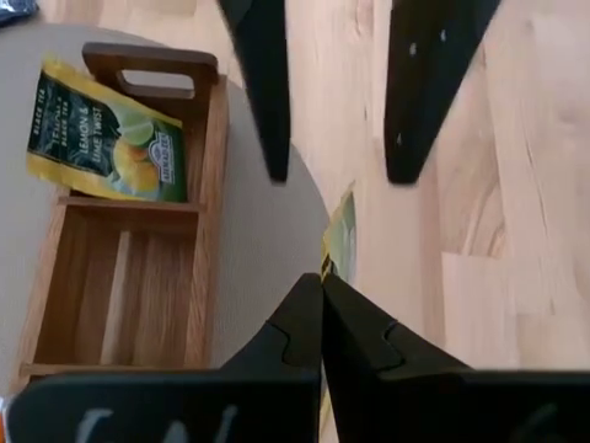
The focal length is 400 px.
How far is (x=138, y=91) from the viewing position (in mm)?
230

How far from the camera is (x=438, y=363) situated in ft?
0.197

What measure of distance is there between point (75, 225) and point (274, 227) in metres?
0.111

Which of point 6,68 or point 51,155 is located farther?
point 6,68

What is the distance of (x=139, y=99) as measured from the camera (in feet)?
0.764

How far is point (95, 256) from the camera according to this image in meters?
0.213

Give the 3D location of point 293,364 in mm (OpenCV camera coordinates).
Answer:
(0, 22, 60)

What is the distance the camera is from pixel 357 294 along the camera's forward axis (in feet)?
0.296

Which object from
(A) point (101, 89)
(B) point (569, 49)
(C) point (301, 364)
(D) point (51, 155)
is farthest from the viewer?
(B) point (569, 49)

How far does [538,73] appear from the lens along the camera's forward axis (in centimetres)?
32.3

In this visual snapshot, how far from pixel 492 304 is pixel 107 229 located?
0.771 feet

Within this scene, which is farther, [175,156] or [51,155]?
[175,156]

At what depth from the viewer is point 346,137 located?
0.278 m

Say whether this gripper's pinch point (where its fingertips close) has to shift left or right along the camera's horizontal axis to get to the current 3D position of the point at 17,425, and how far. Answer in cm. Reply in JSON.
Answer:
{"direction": "left", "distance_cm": 3.2}

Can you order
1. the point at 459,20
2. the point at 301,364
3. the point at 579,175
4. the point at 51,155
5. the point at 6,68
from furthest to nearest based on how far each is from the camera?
the point at 579,175 > the point at 6,68 > the point at 51,155 > the point at 459,20 > the point at 301,364

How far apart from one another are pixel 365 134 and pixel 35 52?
0.236 m

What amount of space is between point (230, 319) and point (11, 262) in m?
0.129

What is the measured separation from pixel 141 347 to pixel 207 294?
5.7 cm

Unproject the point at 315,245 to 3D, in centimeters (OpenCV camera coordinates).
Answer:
(1.2, 1.5, 24.8)

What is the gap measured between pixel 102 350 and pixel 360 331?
0.591 feet

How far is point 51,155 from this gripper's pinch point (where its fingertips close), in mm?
143

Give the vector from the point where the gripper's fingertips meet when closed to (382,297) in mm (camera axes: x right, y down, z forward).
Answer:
(46, 26, 134)

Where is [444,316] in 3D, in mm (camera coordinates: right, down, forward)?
(91, 58, 244)

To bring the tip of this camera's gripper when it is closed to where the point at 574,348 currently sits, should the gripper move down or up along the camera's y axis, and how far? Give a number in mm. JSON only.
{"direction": "down", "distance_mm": 59}

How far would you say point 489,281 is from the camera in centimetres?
25.6

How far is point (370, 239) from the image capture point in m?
0.255

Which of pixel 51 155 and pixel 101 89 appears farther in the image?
pixel 101 89
